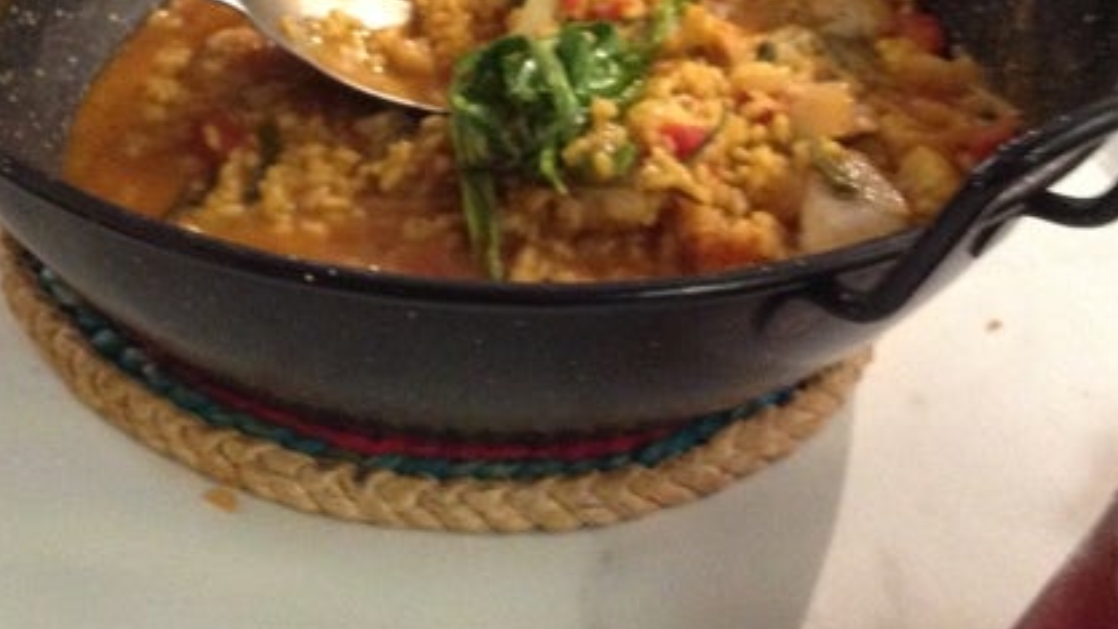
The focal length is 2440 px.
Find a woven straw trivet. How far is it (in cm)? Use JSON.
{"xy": [399, 472], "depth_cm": 63.8}
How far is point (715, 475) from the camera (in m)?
0.64
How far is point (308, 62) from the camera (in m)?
0.73
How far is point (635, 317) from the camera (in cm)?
55.4
